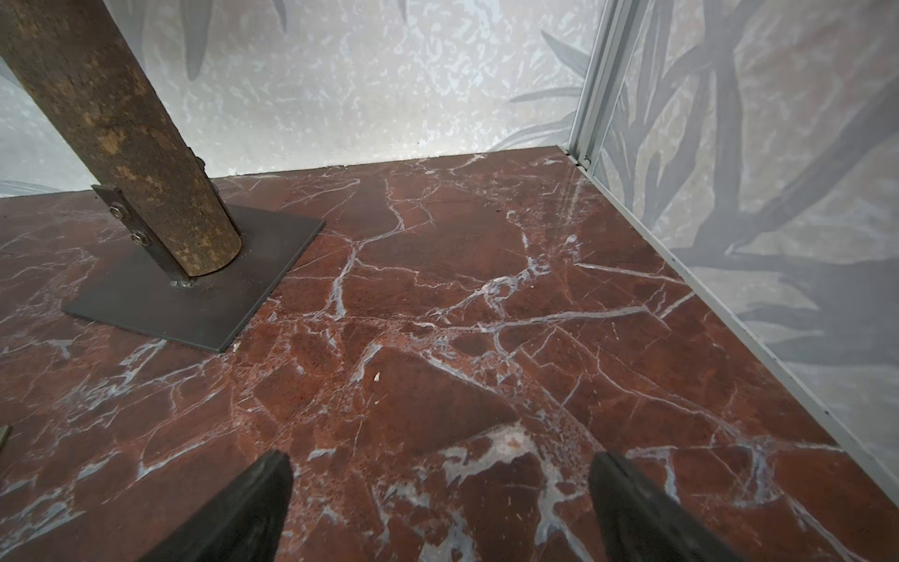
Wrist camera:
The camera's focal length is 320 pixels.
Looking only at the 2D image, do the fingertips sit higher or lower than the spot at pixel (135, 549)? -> Higher
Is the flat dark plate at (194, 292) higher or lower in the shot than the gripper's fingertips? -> Higher
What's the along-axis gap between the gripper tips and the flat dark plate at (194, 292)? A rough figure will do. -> ~15 cm
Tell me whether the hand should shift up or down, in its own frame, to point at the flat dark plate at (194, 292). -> Down
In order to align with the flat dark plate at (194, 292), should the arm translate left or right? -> Left
